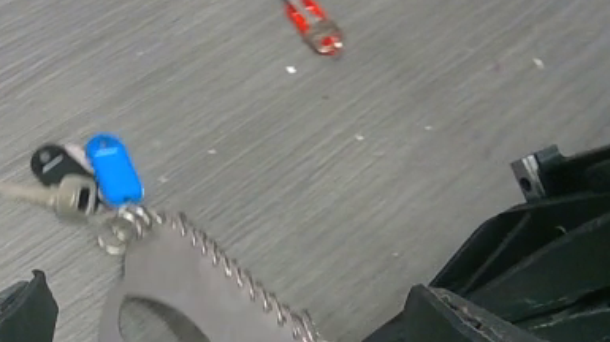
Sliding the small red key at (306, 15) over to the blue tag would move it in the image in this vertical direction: down.
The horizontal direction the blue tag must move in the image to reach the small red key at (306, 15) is right.
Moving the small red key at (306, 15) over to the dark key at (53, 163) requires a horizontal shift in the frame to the left.
